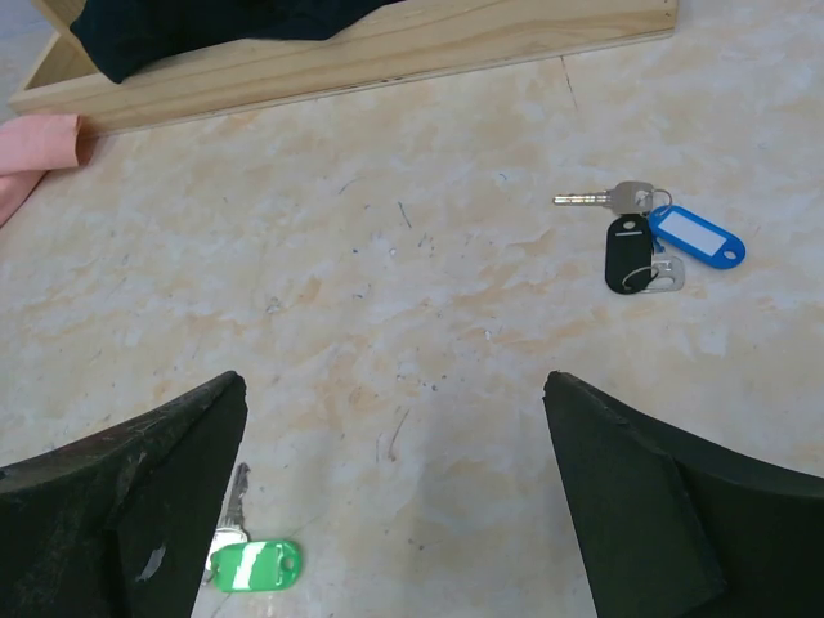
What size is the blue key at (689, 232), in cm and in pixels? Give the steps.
Physical size ~ 4.9 cm
Opposite edges: (652, 212), (741, 261)
Size in pixels = sqrt((741 - 652)**2 + (261 - 212)**2) = 102 px
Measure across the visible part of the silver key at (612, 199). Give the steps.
Physical size ~ 4.4 cm
Opposite edges: (570, 204), (653, 195)
Size in pixels = sqrt((653 - 570)**2 + (204 - 195)**2) = 83 px
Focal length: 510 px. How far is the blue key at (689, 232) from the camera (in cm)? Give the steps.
Depth = focal length * physical size / size in pixels = 510 * 4.9 / 102 = 24.5 cm
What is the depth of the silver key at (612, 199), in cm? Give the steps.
Depth = focal length * physical size / size in pixels = 510 * 4.4 / 83 = 27.0 cm
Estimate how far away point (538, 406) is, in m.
0.241
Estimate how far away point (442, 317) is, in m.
0.280
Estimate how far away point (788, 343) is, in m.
0.221
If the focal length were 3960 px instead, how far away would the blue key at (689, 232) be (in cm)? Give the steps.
Depth = focal length * physical size / size in pixels = 3960 * 4.9 / 102 = 190.2 cm
